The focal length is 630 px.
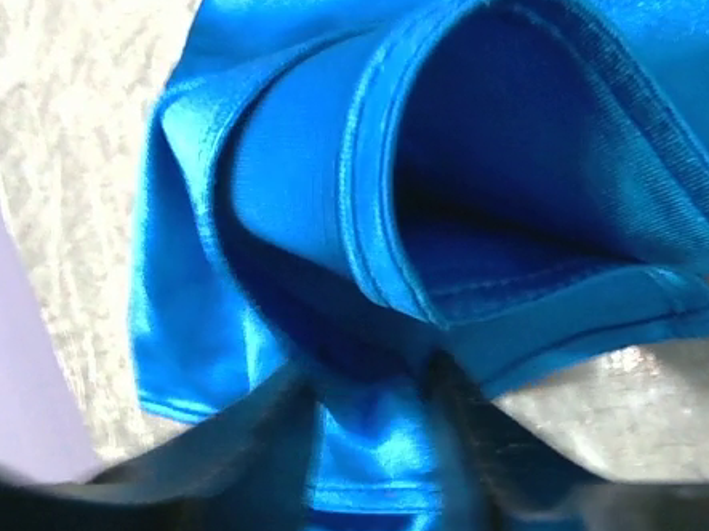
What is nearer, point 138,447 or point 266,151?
point 266,151

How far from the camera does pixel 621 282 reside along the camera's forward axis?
4.89 inches

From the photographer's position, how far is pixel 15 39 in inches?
13.45

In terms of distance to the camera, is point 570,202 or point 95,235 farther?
point 95,235

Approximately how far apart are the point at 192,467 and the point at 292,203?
0.038m

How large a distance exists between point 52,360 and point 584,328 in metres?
0.408

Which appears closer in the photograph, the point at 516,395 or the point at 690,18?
the point at 690,18

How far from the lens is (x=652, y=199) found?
8.5cm

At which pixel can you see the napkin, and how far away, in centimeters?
[564,136], 8.7 centimeters

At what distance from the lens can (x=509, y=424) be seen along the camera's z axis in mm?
94

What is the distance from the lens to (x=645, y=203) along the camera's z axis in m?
0.086

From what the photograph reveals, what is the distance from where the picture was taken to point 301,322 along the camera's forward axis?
4.72 inches

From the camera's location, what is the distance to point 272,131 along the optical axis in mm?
94

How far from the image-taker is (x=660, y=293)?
0.418 feet

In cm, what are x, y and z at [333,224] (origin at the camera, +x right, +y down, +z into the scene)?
(-0.3, -0.5, 8.4)

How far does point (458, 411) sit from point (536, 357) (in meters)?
0.045

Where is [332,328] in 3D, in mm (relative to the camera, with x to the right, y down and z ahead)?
(-4, 12, 124)

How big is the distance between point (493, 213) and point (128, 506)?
85 mm
